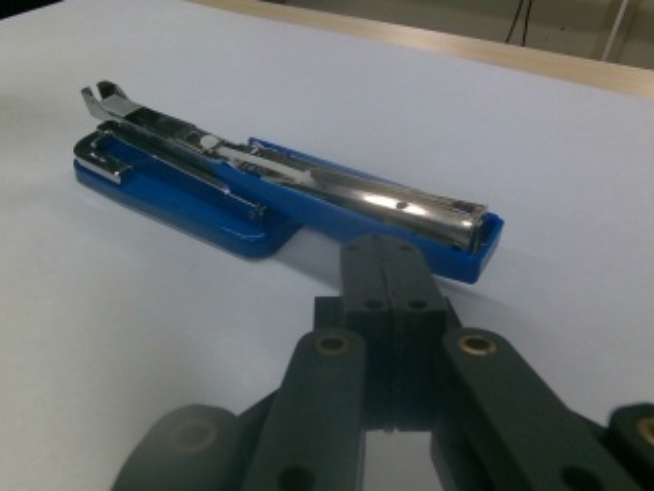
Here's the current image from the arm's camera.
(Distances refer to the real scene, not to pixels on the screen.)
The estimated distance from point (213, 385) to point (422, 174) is 14.0 centimetres.
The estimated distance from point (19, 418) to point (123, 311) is 4.6 centimetres.
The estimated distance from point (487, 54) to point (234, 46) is 21.7 centimetres.
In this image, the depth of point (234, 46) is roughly 36.6 centimetres.
